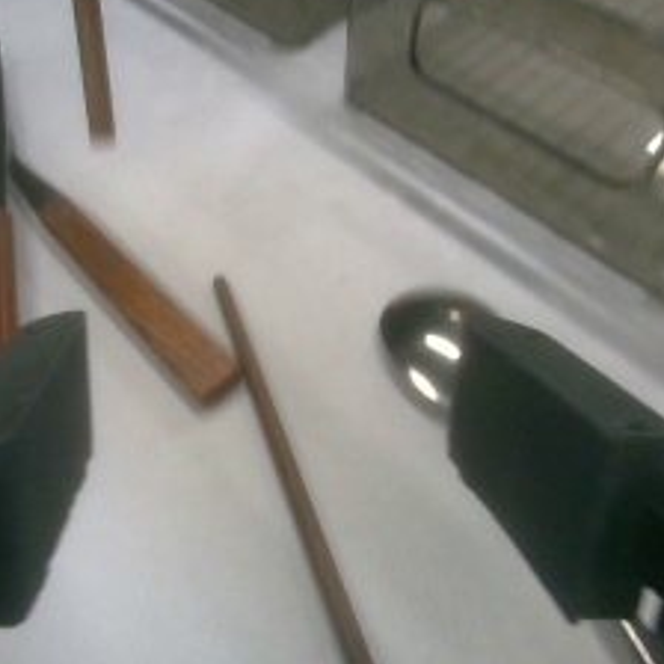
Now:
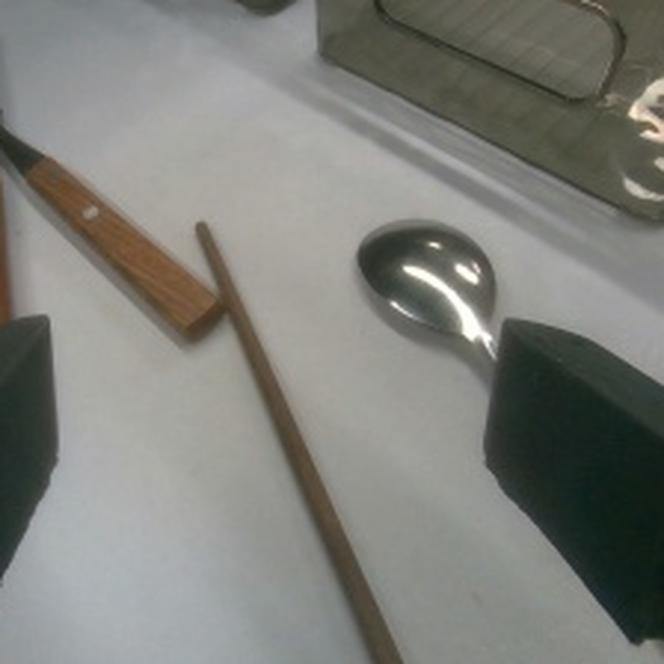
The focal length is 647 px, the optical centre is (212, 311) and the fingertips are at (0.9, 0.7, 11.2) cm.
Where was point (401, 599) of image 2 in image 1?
out of view
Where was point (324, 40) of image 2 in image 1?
[352, 83]
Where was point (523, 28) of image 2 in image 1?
[555, 87]
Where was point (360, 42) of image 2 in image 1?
[388, 90]
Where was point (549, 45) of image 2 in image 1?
[582, 110]
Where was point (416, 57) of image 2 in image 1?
[445, 111]
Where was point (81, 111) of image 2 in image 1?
[95, 140]
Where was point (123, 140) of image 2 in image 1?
[138, 177]
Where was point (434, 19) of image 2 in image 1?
[464, 70]
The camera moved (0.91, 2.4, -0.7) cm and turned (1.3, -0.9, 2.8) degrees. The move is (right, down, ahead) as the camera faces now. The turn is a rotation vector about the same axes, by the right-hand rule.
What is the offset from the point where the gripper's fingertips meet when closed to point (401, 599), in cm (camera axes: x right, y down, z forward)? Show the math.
Same point in image 1: out of view, so can't triangulate
Estimated depth ≈ 15.7 cm
Right of the camera = (x - centre x) × depth / focal length = (401 - 212) × 15.7 / 647 = 4.6 cm
Down from the camera = (y - centre y) × depth / focal length = (599 - 311) × 15.7 / 647 = 7.0 cm
From the fingertips = (right, down, depth) - fingertips = (4.6, 7.0, 15.7) - (0.9, 0.7, 11.2) = (3.7, 6.3, 4.5) cm
Between the fingers? no
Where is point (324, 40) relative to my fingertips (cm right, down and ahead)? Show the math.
Same point in image 1: (352, 83)
Lens distortion: small
Without the rotation = (352, 83) rotated by (-1.3, 0.9, -2.8) degrees = (351, 92)
Shift in y = 92 - 40 = 52 px
Pixels from centre = 92 - 311 = -219 px
Depth = (focal length × move down - pixels from centre × move ahead) / shift = (647 × 2.4 - (-219) × (-0.7)) / 52 = (1552.8 - 153.3) / 52 = 1399.5 / 52 = 26.9 cm
Right of the camera = (x - centre x) × depth / focal length = (324 - 212) × 26.9 / 647 = 4.7 cm
Down from the camera = (y - centre y) × depth / focal length = (40 - 311) × 26.9 / 647 = -11.3 cm
From the fingertips = (right, down, depth) - fingertips = (4.7, -11.3, 26.9) - (0.9, 0.7, 11.2) = (3.8, -12.0, 15.7) cm
Between the fingers? no
